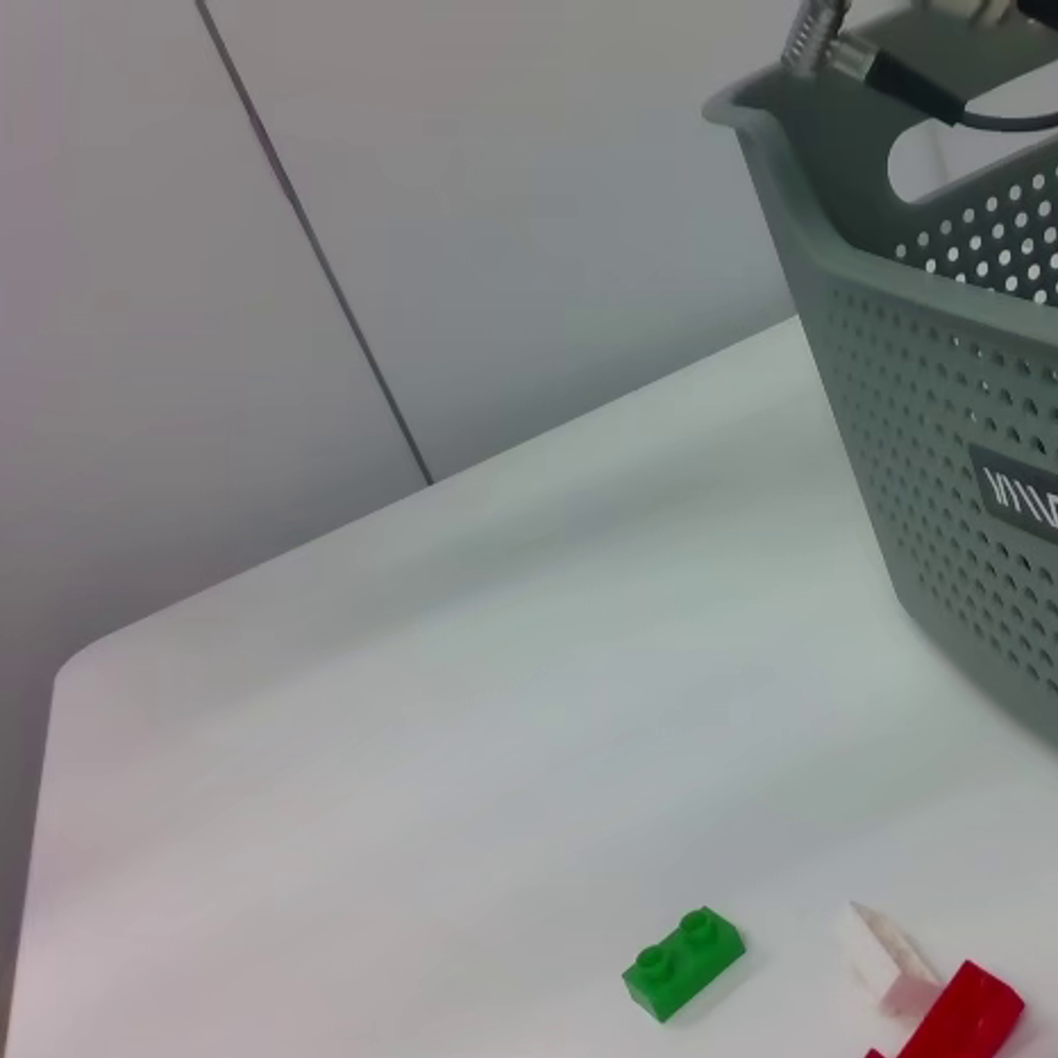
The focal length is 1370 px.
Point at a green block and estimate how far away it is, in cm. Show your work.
Position in the image: (673, 970)
Endpoints: (635, 1001), (727, 923)
Span in pixels = √((727 − 635)² + (1001 − 923)²) = 121 px
Actual span ≈ 3.2 cm
Distance from the camera = focal length × actual span / span in pixels = 1370 × 3.2 / 121 = 36.2 cm
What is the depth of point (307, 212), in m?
0.745
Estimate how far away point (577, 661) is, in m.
0.555
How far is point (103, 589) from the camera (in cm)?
78.5
